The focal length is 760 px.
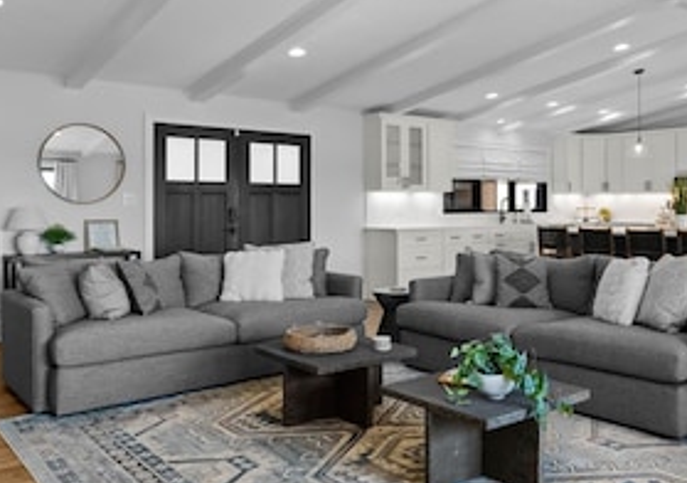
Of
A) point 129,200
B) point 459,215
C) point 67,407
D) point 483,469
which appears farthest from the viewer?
point 459,215

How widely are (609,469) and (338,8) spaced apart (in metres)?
3.54

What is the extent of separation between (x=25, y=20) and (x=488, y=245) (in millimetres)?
6058

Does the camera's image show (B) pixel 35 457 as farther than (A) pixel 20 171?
No

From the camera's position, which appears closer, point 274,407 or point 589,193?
point 274,407

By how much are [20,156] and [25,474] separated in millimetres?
3900

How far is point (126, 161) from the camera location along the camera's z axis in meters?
7.20

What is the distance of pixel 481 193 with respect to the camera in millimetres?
9756

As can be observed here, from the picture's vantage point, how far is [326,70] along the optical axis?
716cm

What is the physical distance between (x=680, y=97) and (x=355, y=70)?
492cm

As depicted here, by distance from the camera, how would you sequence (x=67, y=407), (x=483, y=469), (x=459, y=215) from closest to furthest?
(x=483, y=469) → (x=67, y=407) → (x=459, y=215)

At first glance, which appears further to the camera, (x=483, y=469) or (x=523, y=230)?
(x=523, y=230)

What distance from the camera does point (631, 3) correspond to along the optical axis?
5.81 m

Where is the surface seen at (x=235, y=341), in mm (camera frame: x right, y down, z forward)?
(-645, 602, 4829)

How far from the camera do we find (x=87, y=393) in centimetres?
432

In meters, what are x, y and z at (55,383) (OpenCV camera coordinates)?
(-1.52, 0.74, 4.29)

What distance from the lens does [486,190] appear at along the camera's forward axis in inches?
385

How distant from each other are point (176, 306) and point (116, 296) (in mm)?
458

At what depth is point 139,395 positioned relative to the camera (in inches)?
177

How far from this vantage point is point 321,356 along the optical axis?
3864 mm

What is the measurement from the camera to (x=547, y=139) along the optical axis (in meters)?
11.0

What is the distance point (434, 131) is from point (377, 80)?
167 cm

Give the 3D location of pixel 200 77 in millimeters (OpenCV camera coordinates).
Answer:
(-1283, -1527, 7070)
